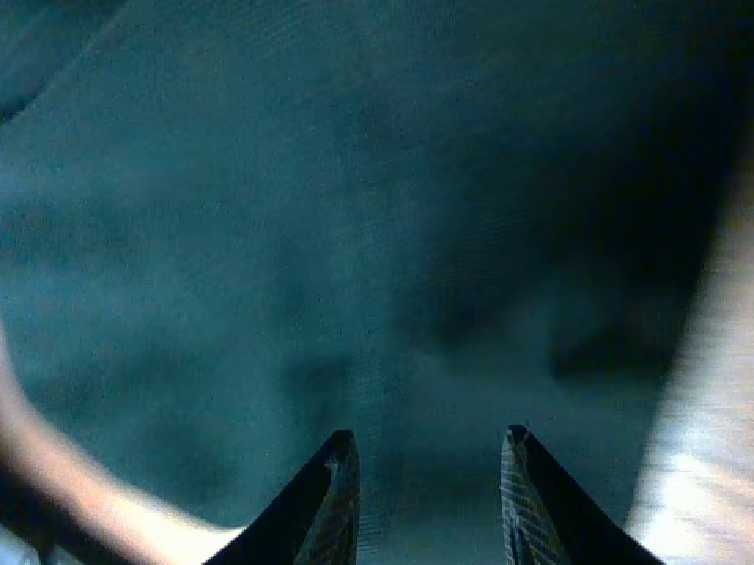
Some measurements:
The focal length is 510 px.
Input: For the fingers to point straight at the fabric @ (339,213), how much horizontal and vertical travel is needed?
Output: Left 2.8 centimetres, up 2.4 centimetres
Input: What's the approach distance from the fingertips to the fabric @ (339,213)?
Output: 8.4 centimetres
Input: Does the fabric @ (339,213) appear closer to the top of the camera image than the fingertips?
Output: Yes
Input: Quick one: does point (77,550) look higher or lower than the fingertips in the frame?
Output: Lower
